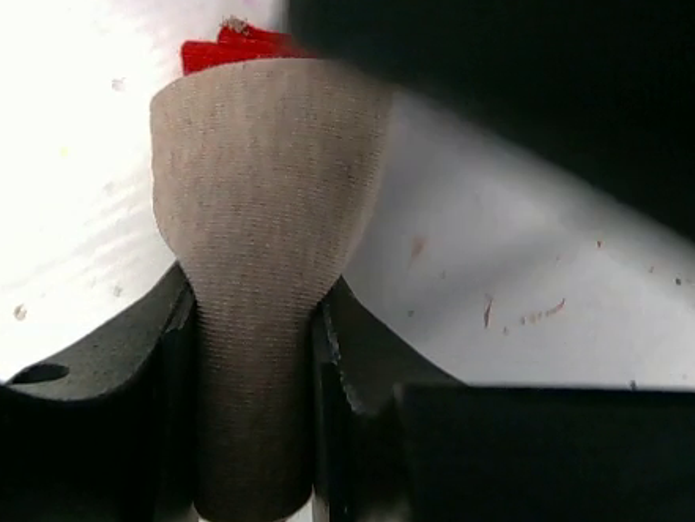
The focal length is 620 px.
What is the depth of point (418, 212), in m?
0.162
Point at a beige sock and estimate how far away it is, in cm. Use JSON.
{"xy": [268, 145], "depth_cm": 10.7}
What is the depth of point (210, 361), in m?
0.105
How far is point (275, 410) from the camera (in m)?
0.102
